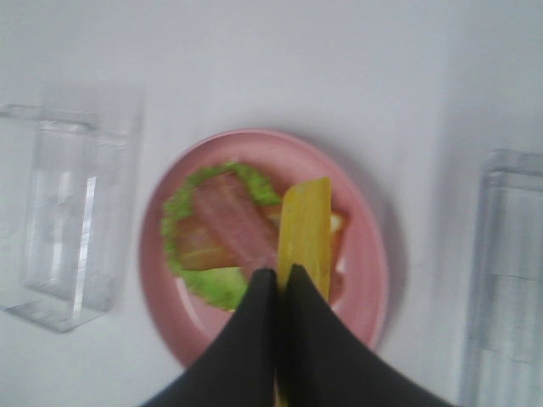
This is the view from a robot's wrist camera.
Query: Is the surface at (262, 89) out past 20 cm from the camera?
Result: yes
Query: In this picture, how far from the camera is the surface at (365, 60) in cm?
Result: 32.7
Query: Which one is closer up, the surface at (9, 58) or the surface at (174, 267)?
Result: surface at (174, 267)
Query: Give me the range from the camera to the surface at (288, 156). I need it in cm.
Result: 33.3
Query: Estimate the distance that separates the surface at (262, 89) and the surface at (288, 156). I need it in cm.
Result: 6.7
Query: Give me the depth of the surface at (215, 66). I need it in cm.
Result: 37.5
